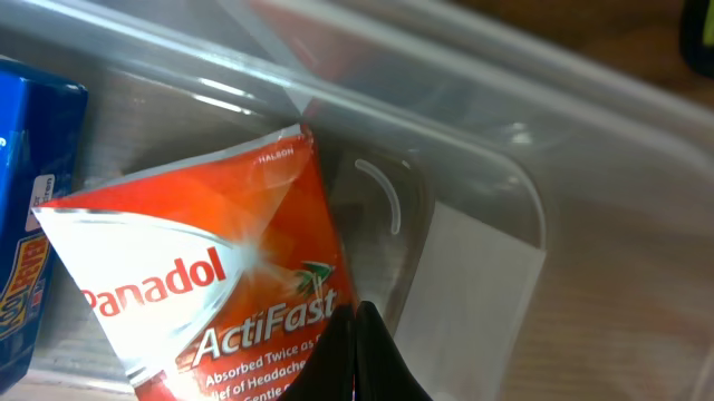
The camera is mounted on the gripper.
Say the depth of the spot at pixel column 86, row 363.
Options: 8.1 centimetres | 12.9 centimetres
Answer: 12.9 centimetres
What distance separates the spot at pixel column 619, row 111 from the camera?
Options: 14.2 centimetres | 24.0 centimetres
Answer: 14.2 centimetres
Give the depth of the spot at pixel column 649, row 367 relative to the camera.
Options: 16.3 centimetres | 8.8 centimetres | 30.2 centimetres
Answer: 16.3 centimetres
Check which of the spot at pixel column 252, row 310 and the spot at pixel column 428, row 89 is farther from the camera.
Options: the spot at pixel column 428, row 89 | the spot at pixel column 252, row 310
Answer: the spot at pixel column 428, row 89
